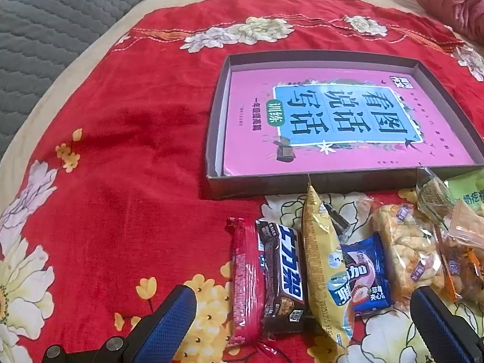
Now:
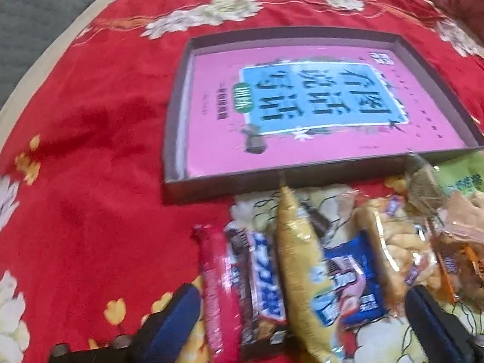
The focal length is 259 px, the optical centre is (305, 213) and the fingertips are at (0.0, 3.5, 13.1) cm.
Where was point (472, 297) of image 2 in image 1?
[476, 300]
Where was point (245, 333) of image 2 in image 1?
[267, 308]
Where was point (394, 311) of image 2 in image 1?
[400, 304]
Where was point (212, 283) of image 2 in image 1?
[242, 265]
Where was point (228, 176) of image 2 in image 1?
[261, 177]
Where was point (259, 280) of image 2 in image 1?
[283, 264]
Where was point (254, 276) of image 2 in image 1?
[279, 259]
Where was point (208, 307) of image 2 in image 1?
[236, 285]
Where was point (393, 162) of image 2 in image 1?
[406, 175]
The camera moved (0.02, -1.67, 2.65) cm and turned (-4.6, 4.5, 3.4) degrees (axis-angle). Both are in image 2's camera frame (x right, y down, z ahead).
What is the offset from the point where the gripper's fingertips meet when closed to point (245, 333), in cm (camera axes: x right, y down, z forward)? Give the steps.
Match in image 1: (267, 308)
Lens distortion: too large to triangulate
Estimated depth ≈ 12.9 cm
Right of the camera ≈ -3.3 cm
Down from the camera ≈ 6.6 cm
Offset = (right, down, depth) − fingertips = (-3.3, 6.6, 12.9) − (0.0, 3.5, 13.1) = (-3.3, 3.1, -0.2) cm
If I closed now, would that point be between the fingertips? no
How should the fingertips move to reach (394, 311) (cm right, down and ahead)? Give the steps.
Match in image 1: (400, 304)
Lens distortion: noticeable, but triangulation still works here
With the camera's turn undone = (400, 304) rotated by (4.6, -4.5, -3.4) degrees = (380, 274)
Disparity in y = 274 − 311 = -37 px
Pixels from centre = 274 − 213 = 61 px
Depth = (focal length × move down − pixels from centre × move ahead) ÷ disparity = (259 × (-1.67) − 61 × 2.65) ÷ (-37) = (-432.53 − 161.65) ÷ (-37) = -594.18 ÷ (-37) = 16.1 cm
Right of the camera ≈ 6.1 cm
Down from the camera ≈ 6.7 cm
Offset = (right, down, depth) − fingertips = (6.1, 6.7, 16.1) − (0.0, 3.5, 13.1) = (6.1, 3.2, 3.0) cm
If I closed now, would that point be between the fingertips? no
